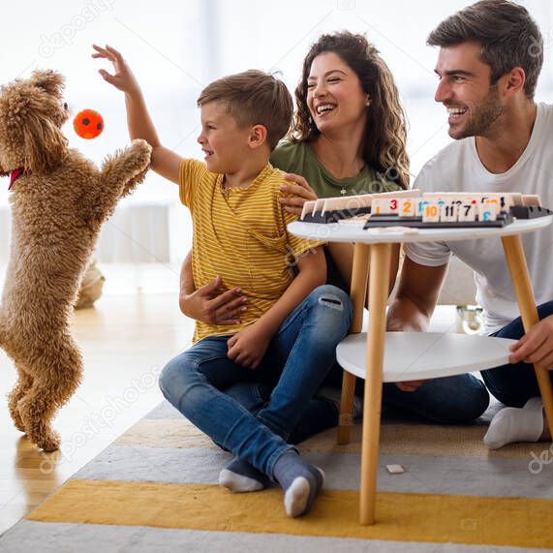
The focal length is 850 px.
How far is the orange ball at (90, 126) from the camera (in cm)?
162.7
